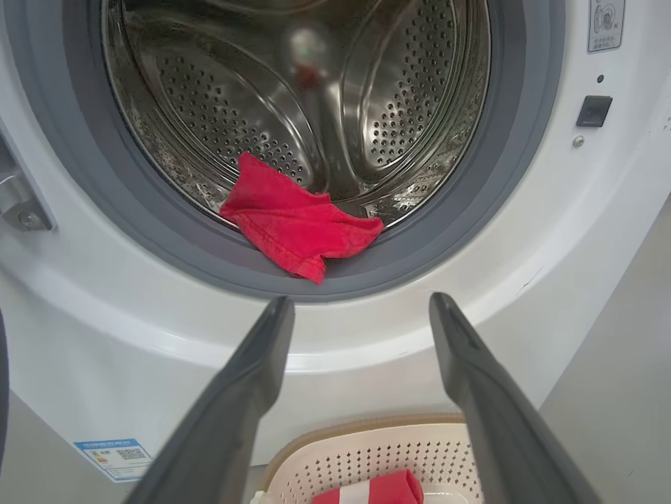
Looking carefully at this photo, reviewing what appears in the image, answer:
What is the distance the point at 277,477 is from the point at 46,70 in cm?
36.9

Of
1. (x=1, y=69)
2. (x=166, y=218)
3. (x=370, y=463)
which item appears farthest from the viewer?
(x=370, y=463)

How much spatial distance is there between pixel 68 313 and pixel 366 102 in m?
0.45

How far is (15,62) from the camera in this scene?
0.637 feet

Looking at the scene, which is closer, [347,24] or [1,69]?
[1,69]

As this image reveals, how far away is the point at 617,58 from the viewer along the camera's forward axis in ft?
0.69

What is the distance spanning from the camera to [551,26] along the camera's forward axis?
8.00 inches

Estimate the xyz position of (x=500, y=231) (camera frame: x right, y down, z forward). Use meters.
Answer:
(0.144, -0.018, 0.286)

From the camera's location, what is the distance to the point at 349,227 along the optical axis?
33.7 cm

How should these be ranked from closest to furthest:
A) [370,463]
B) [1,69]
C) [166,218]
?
[1,69], [166,218], [370,463]

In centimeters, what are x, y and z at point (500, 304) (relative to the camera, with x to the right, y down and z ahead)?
(16.6, 5.3, 32.7)

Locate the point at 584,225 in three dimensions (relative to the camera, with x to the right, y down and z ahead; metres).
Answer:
(0.215, -0.023, 0.273)

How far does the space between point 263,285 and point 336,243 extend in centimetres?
7.5

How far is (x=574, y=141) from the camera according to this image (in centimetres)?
24.2

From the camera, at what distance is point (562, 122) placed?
23.6cm

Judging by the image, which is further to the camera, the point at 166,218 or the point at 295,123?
the point at 295,123

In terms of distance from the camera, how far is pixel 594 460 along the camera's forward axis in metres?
0.47

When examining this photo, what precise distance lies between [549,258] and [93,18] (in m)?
0.38

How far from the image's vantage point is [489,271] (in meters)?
0.31

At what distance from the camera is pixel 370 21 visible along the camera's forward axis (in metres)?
0.46

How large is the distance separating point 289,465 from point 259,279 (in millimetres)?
215

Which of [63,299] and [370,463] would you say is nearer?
[63,299]

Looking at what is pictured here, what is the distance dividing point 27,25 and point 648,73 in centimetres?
37.1
